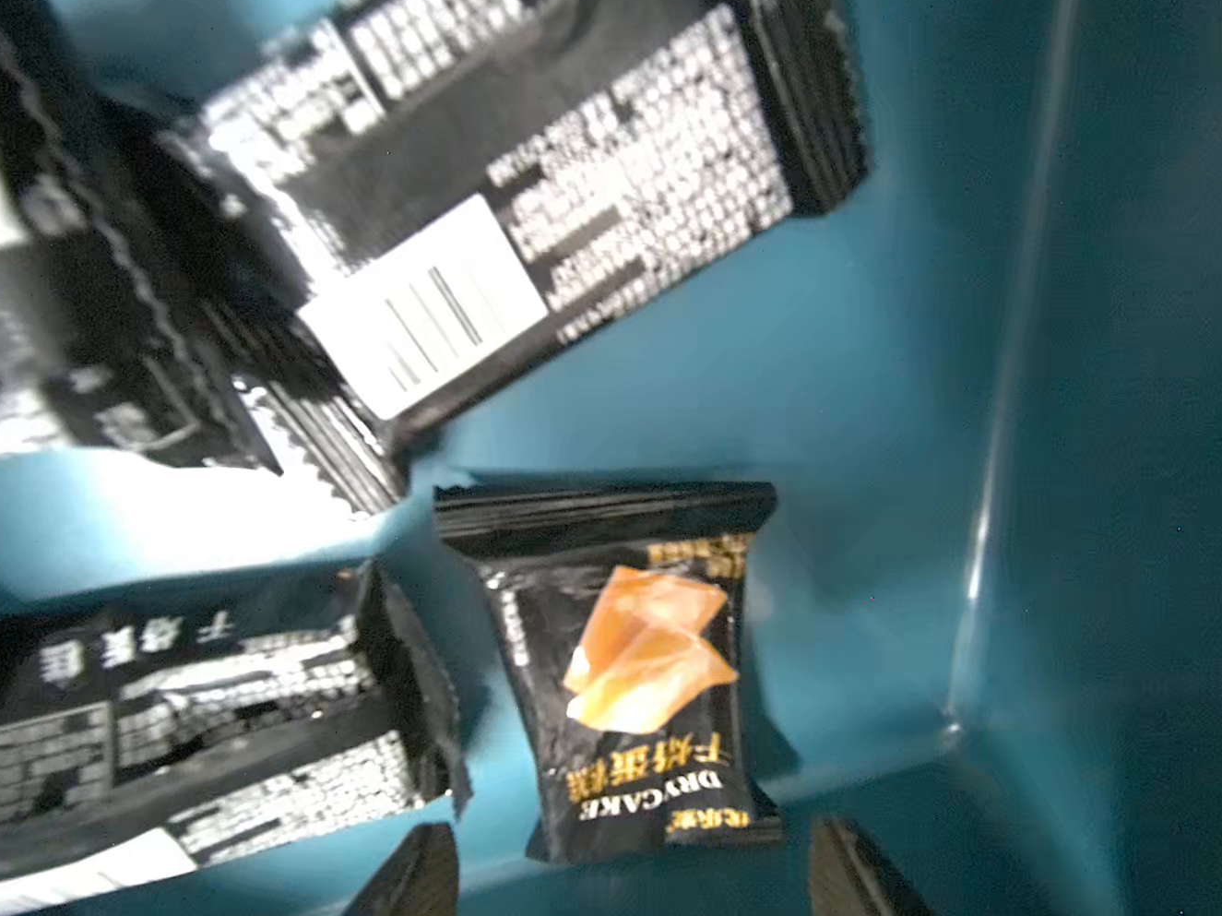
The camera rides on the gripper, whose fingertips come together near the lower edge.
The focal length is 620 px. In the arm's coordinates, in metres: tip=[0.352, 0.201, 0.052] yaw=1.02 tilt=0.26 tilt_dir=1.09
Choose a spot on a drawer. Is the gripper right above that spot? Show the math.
Drawer: pixel (886, 395)
Spot straight below the gripper: (607, 712)
Error right in the image ≈ 0.053 m
Error up in the image ≈ 0.056 m
Image right, in the arm's axes = (cos(yaw), sin(yaw)) = (cos(1.02), sin(1.02)) = (0.523, 0.852)
Image up, in the arm's axes = (-sin(yaw), cos(yaw)) = (-0.852, 0.523)
Move = error right · image right + error up · image up = 0.053 · (0.523, 0.852) + 0.056 · (-0.852, 0.523) = (-0.020, 0.074) m
Goal = tip + move = (0.352, 0.201) + (-0.020, 0.074) = (0.332, 0.275) m
Length of the move = √((-0.020)² + 0.074²) = 0.077 m
Lined up (within 0.02 m)? 0.077 ≥ 0.02, so no
